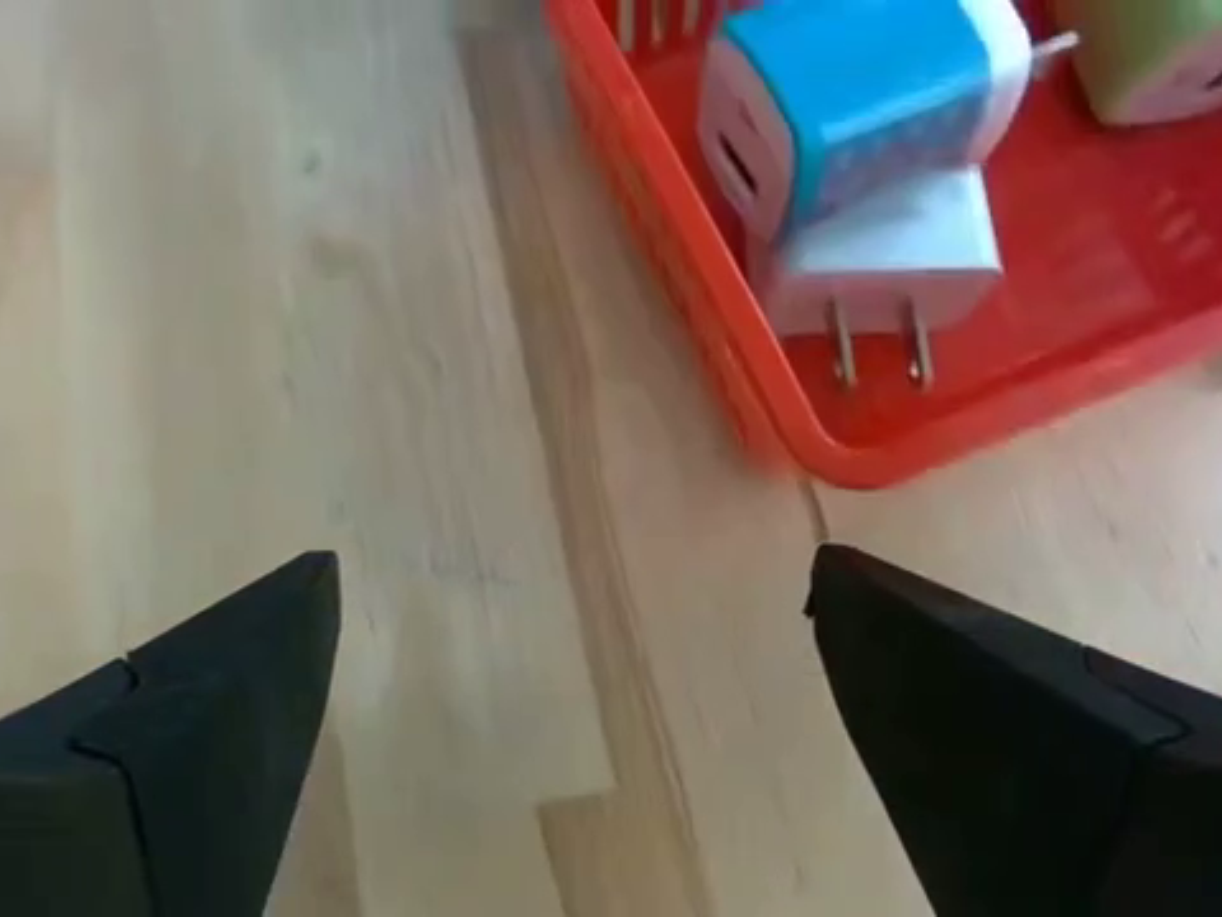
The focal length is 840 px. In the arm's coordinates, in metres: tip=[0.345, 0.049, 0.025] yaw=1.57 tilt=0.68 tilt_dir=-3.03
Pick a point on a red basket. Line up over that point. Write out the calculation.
Red basket: pixel (1167, 220)
Going straight down, the gripper lands at: (597, 631)
Gap right in the picture ~ 0.114 m
Gap up in the picture ~ 0.078 m
Picture right, in the arm's axes = (cos(yaw), sin(yaw)) = (cos(1.57), sin(1.57)) = (0.001, 1.000)
Picture up, in the arm's axes = (-sin(yaw), cos(yaw)) = (-1.000, 0.001)
Move = gap right * picture right + gap up * picture up = 0.114 * (0.001, 1.000) + 0.078 * (-1.000, 0.001) = (-0.078, 0.114) m
Goal = tip + move = (0.345, 0.049) + (-0.078, 0.114) = (0.267, 0.163) m
Distance to move = sqrt((-0.078)**2 + 0.114**2) = 0.138 m
Lined up before moving (within 0.02 m)? 0.138 >= 0.02, so no
